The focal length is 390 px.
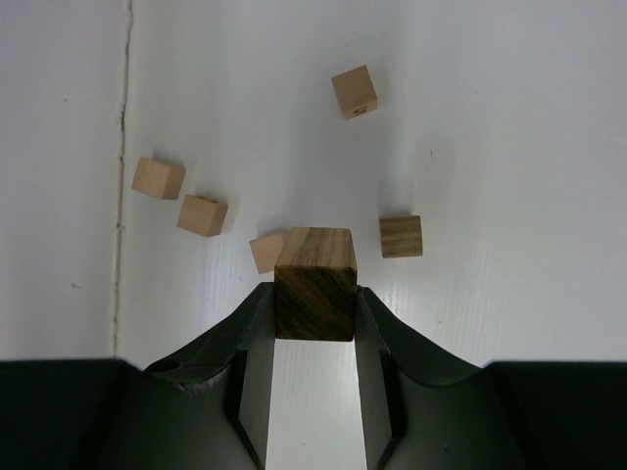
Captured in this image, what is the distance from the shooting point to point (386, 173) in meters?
0.337

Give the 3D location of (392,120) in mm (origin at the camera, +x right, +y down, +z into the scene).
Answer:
(62, -103, 333)

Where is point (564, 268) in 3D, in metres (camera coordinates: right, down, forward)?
(0.208, 0.025, 0.326)

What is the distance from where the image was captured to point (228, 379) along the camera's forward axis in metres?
0.070

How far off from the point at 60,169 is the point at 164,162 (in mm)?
104

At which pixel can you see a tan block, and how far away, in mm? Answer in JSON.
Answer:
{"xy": [265, 253], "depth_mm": 325}

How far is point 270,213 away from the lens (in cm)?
35.1

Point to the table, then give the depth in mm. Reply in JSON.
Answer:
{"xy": [509, 137], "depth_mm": 323}

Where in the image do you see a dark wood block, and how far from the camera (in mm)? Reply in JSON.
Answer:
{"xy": [314, 279], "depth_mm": 136}

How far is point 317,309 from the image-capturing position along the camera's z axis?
14.0cm

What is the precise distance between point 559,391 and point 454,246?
1.043 ft

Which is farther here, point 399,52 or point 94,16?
point 94,16

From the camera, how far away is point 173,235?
14.31 inches

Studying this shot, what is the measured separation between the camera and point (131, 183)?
36.4 centimetres

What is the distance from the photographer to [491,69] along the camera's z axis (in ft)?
1.049

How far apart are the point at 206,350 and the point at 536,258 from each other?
1.057 feet

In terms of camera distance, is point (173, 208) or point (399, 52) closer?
point (399, 52)

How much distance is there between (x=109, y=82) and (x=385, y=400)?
392 mm

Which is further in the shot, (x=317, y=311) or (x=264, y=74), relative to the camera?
(x=264, y=74)

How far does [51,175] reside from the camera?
0.368m
